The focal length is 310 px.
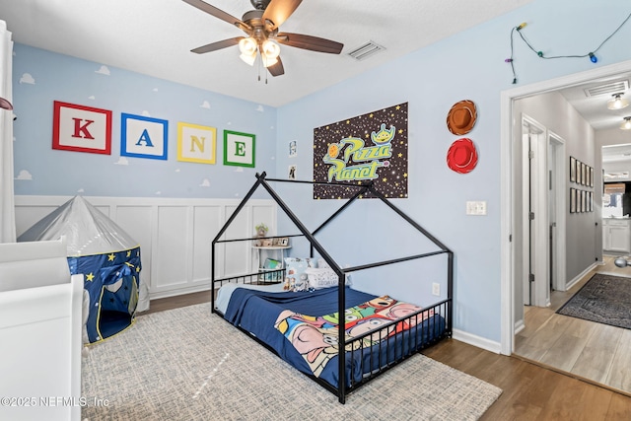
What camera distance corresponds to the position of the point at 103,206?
3.27m

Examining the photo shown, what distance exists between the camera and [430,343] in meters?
2.42

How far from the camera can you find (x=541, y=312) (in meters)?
3.21

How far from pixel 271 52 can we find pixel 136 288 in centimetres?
236

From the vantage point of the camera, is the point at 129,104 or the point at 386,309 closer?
the point at 386,309

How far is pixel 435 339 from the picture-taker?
247 centimetres

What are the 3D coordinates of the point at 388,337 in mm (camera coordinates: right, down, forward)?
(488, 846, 2068)

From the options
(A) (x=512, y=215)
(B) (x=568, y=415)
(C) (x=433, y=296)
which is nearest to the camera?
(B) (x=568, y=415)

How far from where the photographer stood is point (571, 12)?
78.7 inches

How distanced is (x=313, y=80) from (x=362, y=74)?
1.93 ft

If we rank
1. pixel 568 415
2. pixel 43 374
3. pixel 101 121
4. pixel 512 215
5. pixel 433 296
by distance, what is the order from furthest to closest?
pixel 101 121, pixel 433 296, pixel 512 215, pixel 568 415, pixel 43 374

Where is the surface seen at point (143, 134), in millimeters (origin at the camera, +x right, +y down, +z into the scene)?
(-1949, -860, 3523)

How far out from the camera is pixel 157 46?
2.86 metres

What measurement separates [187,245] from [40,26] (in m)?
2.42

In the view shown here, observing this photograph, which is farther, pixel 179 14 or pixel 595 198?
pixel 595 198

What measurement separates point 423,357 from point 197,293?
276 cm

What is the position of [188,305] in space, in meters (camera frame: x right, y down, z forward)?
(-1.38, 1.03, 3.39)

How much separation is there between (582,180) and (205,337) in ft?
17.9

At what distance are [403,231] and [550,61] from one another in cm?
167

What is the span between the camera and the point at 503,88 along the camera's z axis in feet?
7.63

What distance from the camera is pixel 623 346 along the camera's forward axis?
7.98 ft

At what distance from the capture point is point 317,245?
1896 millimetres
